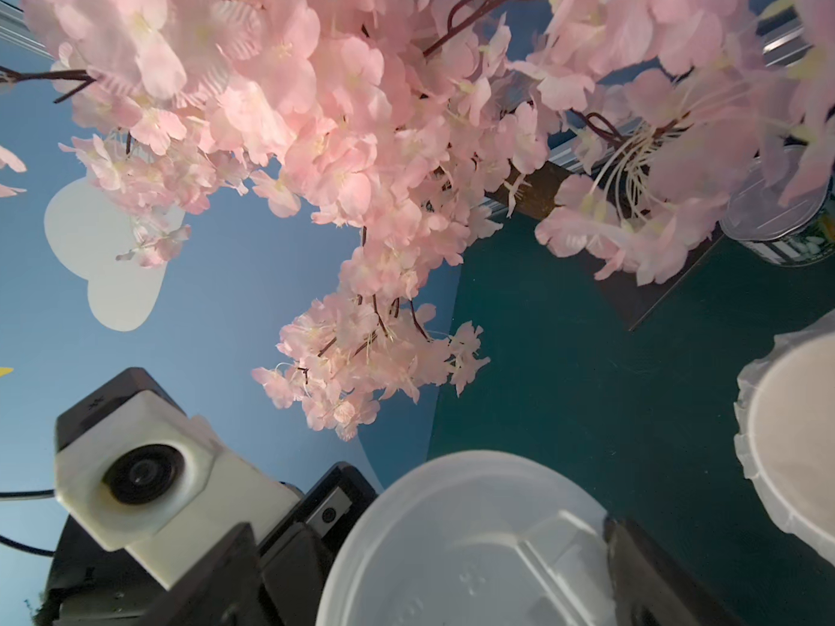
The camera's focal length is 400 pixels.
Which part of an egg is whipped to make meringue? The egg white
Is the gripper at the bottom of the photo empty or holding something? Holding something white and round
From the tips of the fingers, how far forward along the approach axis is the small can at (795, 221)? Approximately 24.6 cm.
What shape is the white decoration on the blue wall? A rounded, cloud-like shape
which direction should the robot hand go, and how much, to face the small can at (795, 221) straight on 27.9 cm to the right / 1.9 cm up.
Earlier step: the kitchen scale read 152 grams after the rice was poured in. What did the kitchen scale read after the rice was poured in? The scale read 152 grams.
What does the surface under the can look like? A dark green flat surface
